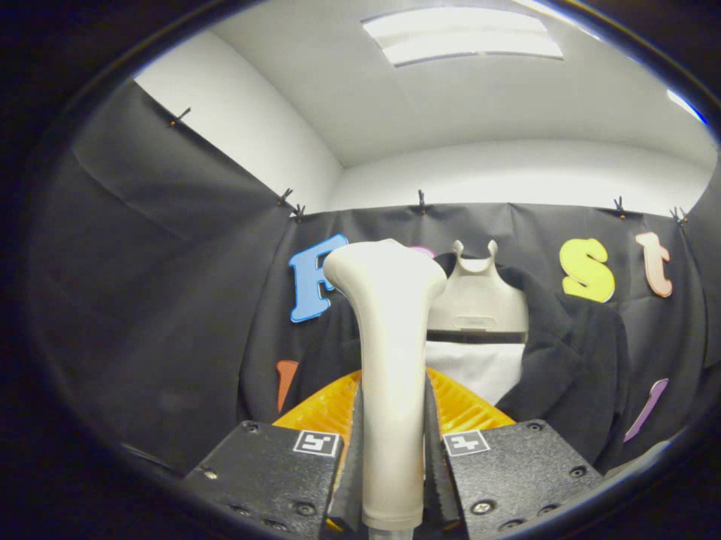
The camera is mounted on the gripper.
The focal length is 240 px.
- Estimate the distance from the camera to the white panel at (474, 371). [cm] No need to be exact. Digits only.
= 19
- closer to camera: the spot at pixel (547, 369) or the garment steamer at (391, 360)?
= garment steamer at (391, 360)
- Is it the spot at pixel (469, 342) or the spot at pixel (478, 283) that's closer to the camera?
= spot at pixel (469, 342)
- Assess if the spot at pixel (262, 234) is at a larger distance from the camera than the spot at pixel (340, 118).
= no
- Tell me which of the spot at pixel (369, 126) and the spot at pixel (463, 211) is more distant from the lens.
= spot at pixel (369, 126)
